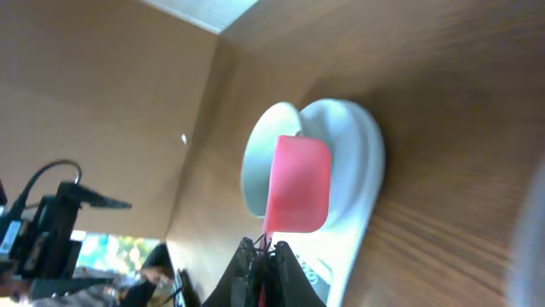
- Length of the straight line joining the spot at pixel (364,153) and the spot at pixel (454,166)?
A) 101 millimetres
B) 69 millimetres
C) 47 millimetres
D) 147 millimetres
- B
- Can you tell how far the spot at pixel (192,240) is from the camera?
A) 745 millimetres
B) 205 millimetres
C) 391 millimetres
- A
- In this picture, how far from the camera is the spot at pixel (147,292)?
A) 2233 millimetres
B) 3321 millimetres
C) 1502 millimetres
D) 4939 millimetres
- C
